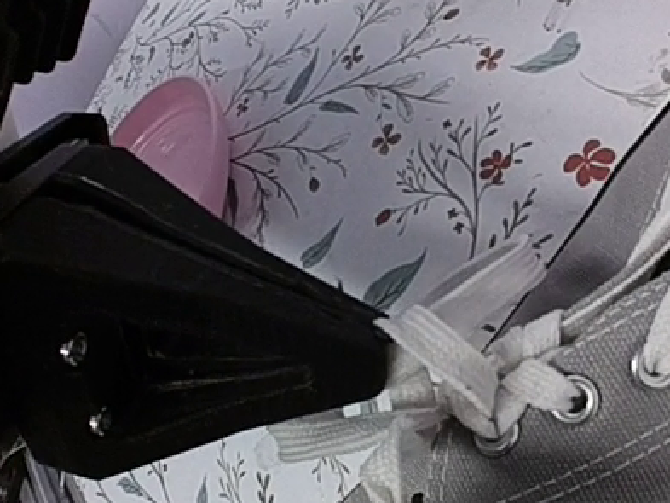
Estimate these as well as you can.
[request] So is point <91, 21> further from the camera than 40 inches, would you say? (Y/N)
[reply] N.
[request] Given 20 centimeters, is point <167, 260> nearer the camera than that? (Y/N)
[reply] Y.
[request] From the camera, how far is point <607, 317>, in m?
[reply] About 0.097 meters.
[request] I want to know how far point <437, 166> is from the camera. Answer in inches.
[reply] About 8.5 inches.
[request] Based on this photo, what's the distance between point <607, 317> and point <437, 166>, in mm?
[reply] About 127 millimeters.
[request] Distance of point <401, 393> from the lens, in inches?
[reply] About 4.4 inches.
